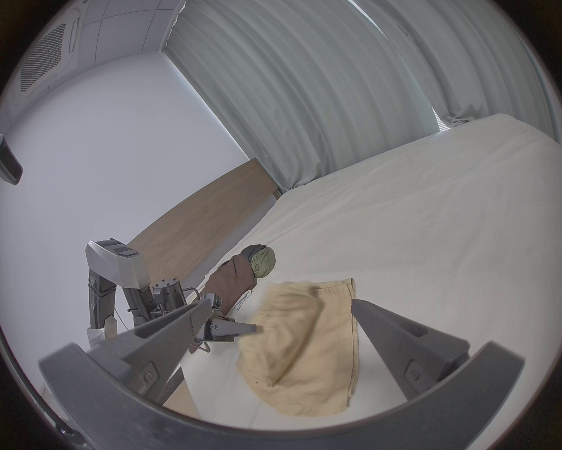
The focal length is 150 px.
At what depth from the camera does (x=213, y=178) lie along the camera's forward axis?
1.193m

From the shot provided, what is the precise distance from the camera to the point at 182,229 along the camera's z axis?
0.906m

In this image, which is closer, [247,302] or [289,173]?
[247,302]

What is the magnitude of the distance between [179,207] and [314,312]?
3.422 feet

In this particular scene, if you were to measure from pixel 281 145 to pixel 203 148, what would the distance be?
697mm

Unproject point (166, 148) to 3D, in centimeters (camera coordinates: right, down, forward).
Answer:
(-90.6, -61.6, 95.6)

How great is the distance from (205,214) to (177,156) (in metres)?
0.546

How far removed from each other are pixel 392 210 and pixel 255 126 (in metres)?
1.318

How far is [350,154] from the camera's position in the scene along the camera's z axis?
102.3 cm

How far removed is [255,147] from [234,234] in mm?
861

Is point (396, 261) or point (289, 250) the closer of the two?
point (396, 261)

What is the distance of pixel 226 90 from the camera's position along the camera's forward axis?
1066 millimetres

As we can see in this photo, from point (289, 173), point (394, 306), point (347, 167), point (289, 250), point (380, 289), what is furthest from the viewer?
point (289, 173)

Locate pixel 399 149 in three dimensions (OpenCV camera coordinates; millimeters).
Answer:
(739, -468, 723)

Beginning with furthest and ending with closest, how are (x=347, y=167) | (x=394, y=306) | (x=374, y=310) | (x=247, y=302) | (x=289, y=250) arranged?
(x=347, y=167)
(x=289, y=250)
(x=247, y=302)
(x=394, y=306)
(x=374, y=310)

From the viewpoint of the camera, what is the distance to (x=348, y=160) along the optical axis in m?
1.059

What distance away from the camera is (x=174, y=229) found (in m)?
0.872

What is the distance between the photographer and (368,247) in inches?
13.86

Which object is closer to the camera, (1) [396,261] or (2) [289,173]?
(1) [396,261]

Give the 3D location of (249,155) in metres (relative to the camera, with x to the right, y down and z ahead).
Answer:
(-0.305, -0.709, 1.447)

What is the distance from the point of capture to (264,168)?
1.480 m

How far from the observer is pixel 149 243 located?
0.756 meters

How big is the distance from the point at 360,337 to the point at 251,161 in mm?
1513
